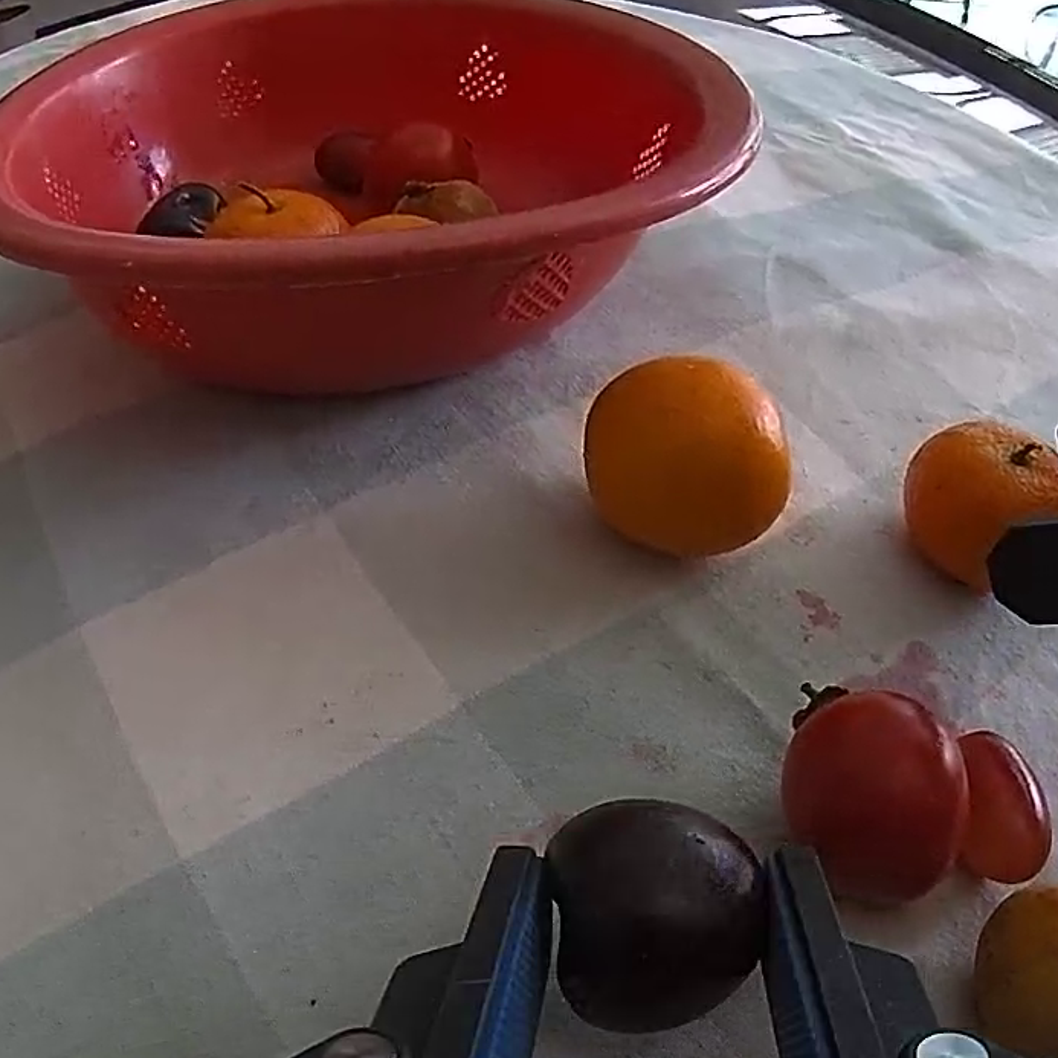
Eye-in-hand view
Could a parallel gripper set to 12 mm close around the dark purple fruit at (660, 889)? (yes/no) no
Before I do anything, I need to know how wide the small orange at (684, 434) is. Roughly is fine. approx. 37 mm
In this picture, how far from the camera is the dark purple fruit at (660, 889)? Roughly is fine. approx. 109 mm
